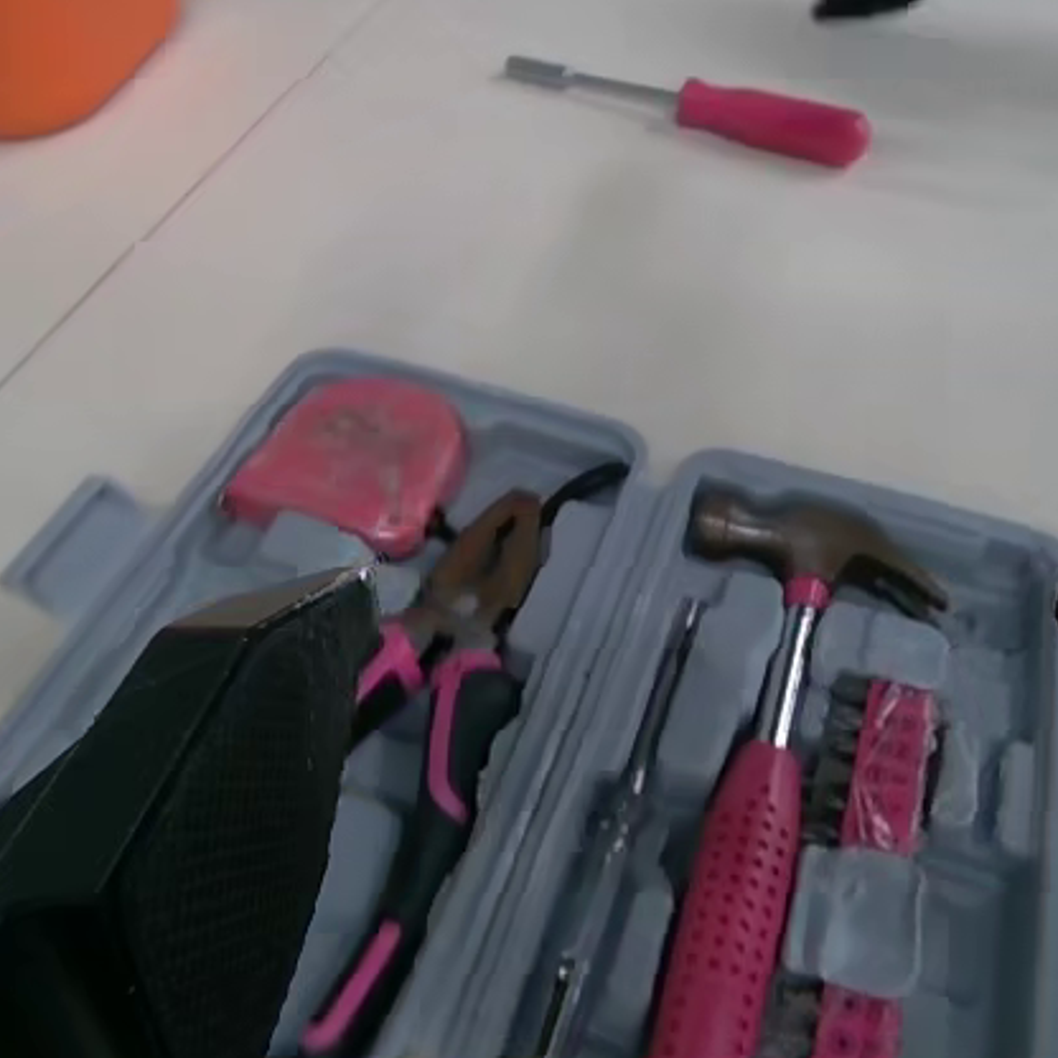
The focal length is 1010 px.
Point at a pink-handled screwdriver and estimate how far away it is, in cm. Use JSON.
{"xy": [822, 133], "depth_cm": 43.8}
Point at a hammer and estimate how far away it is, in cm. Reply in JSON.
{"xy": [822, 550], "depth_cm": 28.3}
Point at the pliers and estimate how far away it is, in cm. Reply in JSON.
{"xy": [438, 647], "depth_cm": 26.2}
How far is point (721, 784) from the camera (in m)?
0.243
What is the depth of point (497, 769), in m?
0.239
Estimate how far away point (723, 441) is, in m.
0.333
